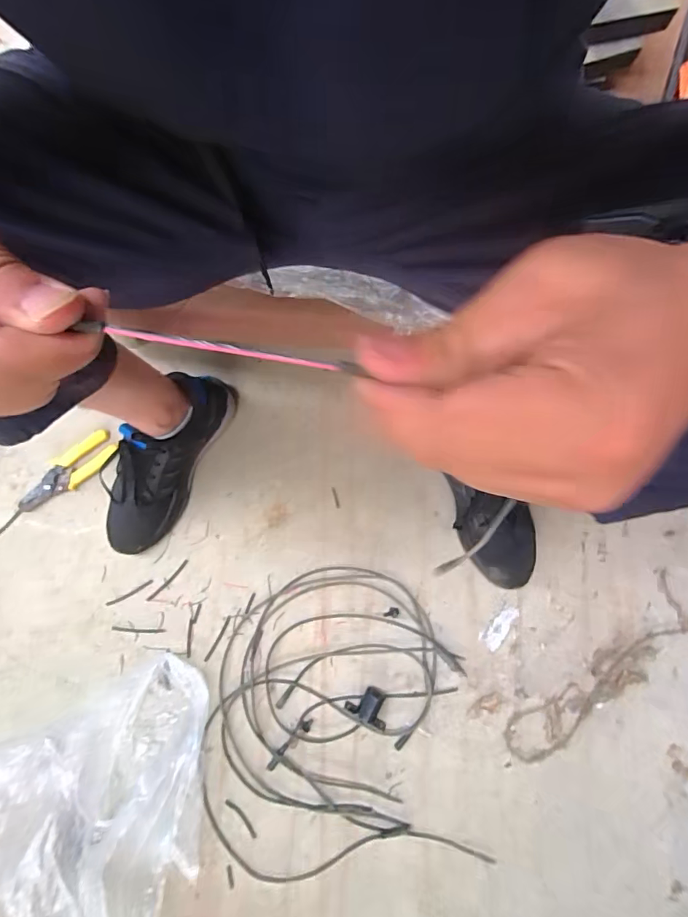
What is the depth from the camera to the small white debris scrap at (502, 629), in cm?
65.6
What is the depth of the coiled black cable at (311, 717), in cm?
62.9
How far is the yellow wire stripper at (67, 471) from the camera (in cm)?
71.8
